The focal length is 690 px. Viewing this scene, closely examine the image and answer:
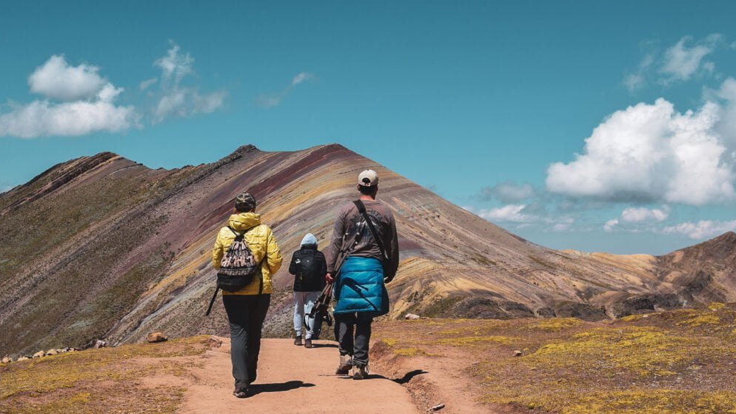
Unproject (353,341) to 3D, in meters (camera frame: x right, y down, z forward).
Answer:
(-0.21, 1.95, 9.97)

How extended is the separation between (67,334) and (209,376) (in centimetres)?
3284

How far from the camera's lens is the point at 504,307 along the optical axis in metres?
22.3

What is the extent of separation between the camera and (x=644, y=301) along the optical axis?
27364 mm

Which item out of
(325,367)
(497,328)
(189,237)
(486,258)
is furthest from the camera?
(189,237)

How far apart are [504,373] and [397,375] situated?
1764 mm

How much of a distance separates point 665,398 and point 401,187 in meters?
33.6

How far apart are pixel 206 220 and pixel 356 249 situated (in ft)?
151

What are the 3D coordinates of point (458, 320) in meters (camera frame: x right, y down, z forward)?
(2.33, 2.94, 17.69)

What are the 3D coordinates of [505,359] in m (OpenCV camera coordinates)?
(2.18, 2.41, 10.89)

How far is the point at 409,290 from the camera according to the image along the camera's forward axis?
23.5 meters

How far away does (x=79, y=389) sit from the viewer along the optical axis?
8.48 metres

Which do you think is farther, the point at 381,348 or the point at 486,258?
the point at 486,258

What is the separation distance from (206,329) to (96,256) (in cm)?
3339

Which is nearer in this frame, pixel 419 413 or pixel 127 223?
pixel 419 413

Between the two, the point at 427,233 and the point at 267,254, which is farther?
the point at 427,233

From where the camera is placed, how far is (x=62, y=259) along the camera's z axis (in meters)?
58.2

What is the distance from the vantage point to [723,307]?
13802 millimetres

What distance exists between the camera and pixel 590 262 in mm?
39054

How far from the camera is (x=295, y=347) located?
539 inches

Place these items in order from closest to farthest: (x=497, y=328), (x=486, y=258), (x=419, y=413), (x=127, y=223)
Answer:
(x=419, y=413) < (x=497, y=328) < (x=486, y=258) < (x=127, y=223)

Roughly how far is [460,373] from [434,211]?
27.2 m

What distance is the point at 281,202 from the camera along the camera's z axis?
44.2 metres
